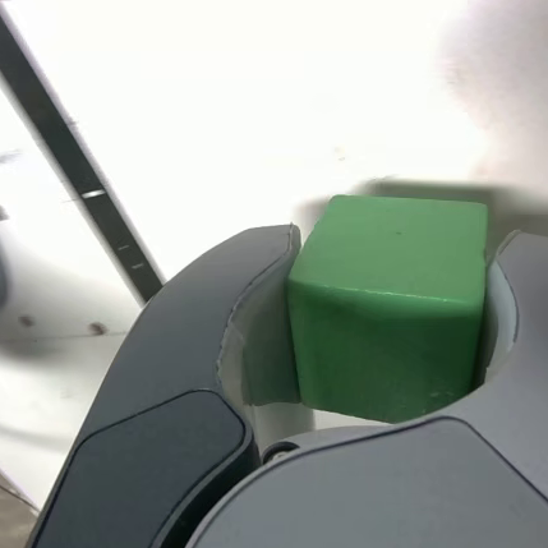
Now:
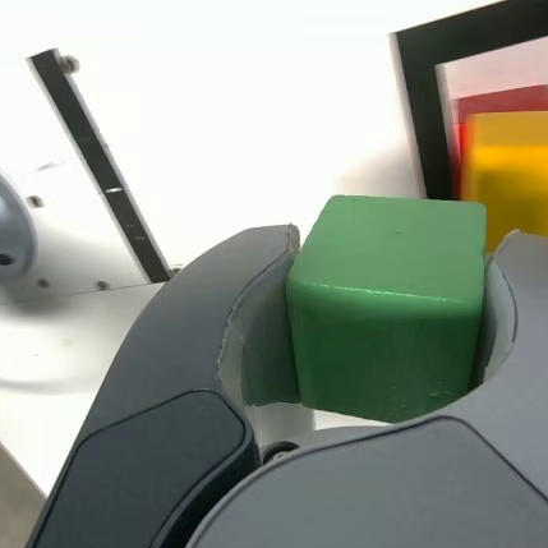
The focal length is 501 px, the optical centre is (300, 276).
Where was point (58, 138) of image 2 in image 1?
[5, 114]
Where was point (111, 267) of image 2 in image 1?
[107, 305]
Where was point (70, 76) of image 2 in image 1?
[1, 3]
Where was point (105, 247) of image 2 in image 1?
[95, 277]
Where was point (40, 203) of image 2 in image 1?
[2, 214]
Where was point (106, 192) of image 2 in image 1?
[84, 197]
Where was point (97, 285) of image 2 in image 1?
[92, 328]
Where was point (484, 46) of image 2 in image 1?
out of view
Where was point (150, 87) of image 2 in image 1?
[123, 10]
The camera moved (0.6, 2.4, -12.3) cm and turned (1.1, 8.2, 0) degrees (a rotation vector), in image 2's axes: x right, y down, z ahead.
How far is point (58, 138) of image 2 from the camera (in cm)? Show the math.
Match in image 1: (5, 114)
Lens distortion: small
Without the rotation = (5, 114) rotated by (-1.1, -8.2, 0) degrees = (-99, 108)
Parallax in x = -99 - 58 = -157 px
Pixels from centre = -99 - 300 = -399 px
Depth = (focal length * move right - pixels from centre * move ahead) / parallax = (501 * 0.6 - (-399) * (-12.3)) / (-157) = (300.6 - 4907.7) / (-157) = -4607.1 / (-157) = 29.3 cm
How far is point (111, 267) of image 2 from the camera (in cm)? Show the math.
Match in image 1: (107, 305)
Lens distortion: small
Without the rotation = (107, 305) rotated by (-1.1, -8.2, 0) degrees = (19, 317)
Parallax in x = 19 - 111 = -92 px
Pixels from centre = 19 - 300 = -281 px
Depth = (focal length * move right - pixels from centre * move ahead) / parallax = (501 * 0.6 - (-281) * (-12.3)) / (-92) = (300.6 - 3456.3) / (-92) = -3155.7 / (-92) = 34.3 cm
